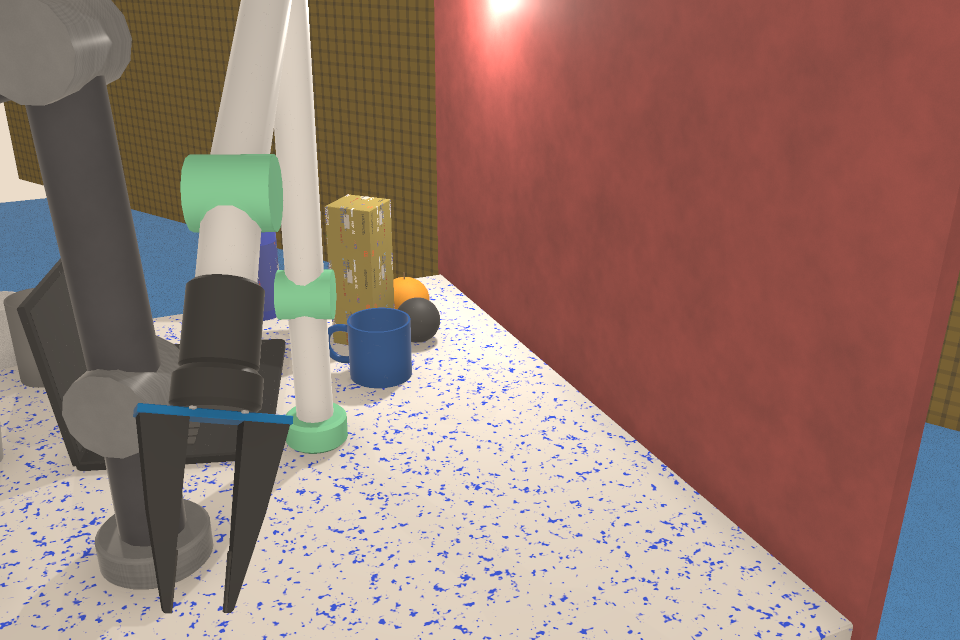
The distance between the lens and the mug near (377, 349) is 4 feet.
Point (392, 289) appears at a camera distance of 4 feet.
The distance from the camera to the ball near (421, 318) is 4 feet.
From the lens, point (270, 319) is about 5 feet away.
